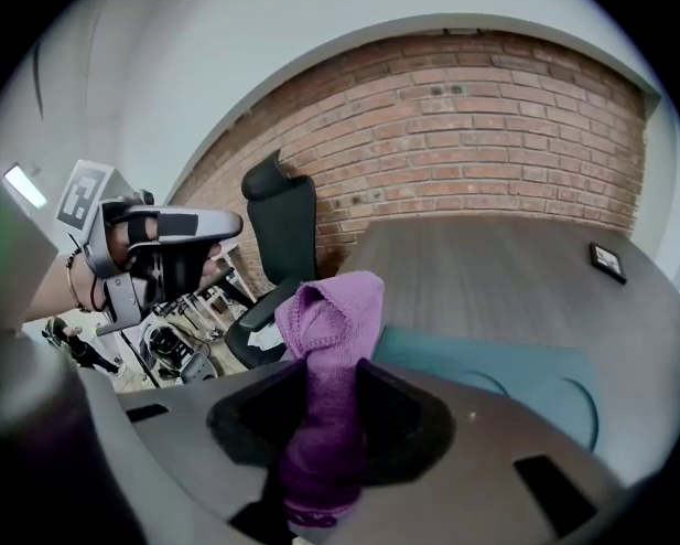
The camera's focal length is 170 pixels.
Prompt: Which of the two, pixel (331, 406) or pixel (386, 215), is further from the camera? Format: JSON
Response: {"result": "pixel (386, 215)"}

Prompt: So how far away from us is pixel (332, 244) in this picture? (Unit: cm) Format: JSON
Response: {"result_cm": 87.8}

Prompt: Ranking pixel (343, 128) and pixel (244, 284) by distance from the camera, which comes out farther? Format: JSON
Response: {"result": "pixel (244, 284)"}

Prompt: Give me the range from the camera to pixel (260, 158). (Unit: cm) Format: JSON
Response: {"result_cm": 70.7}

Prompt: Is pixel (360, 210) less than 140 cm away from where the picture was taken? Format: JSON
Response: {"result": true}

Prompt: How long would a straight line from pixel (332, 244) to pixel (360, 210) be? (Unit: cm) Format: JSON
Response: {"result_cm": 24.9}

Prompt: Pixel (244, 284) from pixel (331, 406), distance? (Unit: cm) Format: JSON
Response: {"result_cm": 140.8}

